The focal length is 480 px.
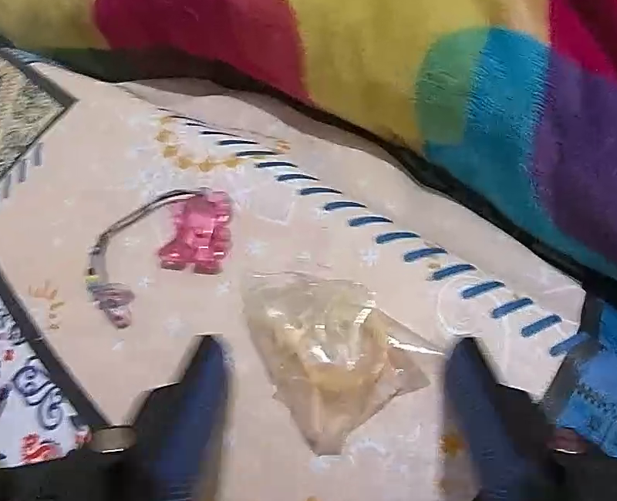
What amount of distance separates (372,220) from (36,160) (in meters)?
0.149

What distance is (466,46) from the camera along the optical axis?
0.151m

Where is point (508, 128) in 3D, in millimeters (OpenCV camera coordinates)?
(69, -42, 151)

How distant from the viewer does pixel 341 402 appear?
121 mm

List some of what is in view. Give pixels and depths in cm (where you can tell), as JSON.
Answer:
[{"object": "thin cord", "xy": [103, 240]}, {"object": "patterned bedspread", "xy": [316, 492], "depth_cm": 11.2}, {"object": "small bag", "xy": [339, 346], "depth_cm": 12.7}]

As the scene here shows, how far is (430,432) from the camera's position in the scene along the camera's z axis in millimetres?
114

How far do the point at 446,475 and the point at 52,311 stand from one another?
0.135 m

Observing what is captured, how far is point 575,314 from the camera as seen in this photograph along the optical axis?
0.129 meters

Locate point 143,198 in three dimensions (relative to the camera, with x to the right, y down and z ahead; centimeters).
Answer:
(-5.9, -1.8, 16.2)

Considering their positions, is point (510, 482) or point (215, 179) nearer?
point (510, 482)

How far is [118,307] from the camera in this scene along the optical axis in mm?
144

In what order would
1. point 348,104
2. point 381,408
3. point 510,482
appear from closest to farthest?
point 510,482, point 381,408, point 348,104

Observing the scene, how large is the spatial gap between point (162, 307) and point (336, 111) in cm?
10.8

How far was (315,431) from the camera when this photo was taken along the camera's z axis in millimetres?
119

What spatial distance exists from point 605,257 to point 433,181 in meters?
0.078

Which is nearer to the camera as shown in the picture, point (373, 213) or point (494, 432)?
point (494, 432)

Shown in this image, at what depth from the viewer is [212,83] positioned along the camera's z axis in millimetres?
242

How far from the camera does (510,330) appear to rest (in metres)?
0.121
